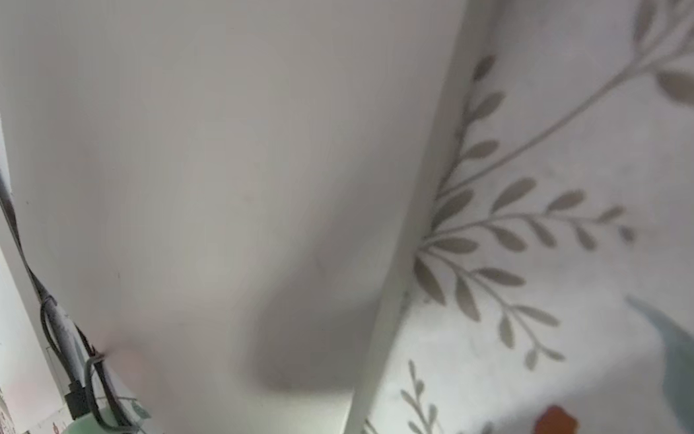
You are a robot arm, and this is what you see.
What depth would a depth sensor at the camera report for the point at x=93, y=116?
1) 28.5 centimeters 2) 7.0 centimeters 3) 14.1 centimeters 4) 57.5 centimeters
3

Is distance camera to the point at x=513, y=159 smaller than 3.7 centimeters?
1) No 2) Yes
1

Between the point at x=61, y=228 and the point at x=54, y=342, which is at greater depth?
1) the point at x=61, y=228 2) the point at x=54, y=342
2

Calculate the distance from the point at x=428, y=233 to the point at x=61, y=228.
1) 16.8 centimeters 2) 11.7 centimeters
1

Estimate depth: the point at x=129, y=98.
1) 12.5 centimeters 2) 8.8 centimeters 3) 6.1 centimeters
1

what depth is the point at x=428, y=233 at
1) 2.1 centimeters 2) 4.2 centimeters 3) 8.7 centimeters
3

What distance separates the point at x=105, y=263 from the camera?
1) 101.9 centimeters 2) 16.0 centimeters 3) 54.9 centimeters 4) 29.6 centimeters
2

